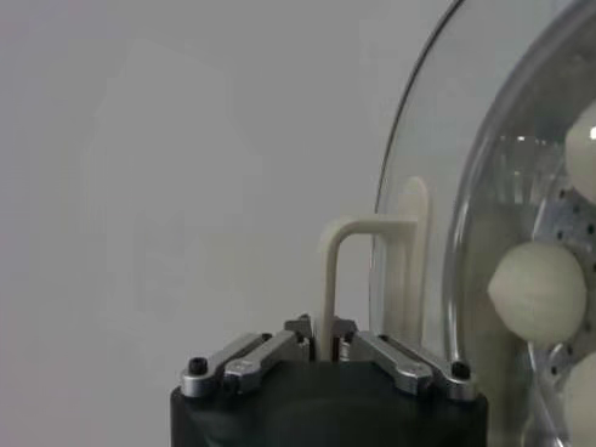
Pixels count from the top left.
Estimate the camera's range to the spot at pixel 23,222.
approximately 49.4 centimeters

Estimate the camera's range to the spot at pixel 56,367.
approximately 47.6 centimeters

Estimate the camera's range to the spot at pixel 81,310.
approximately 48.5 centimeters

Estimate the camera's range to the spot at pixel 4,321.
approximately 48.0 centimeters

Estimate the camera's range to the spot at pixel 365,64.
approximately 53.0 centimeters

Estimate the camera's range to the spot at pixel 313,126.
approximately 52.0 centimeters

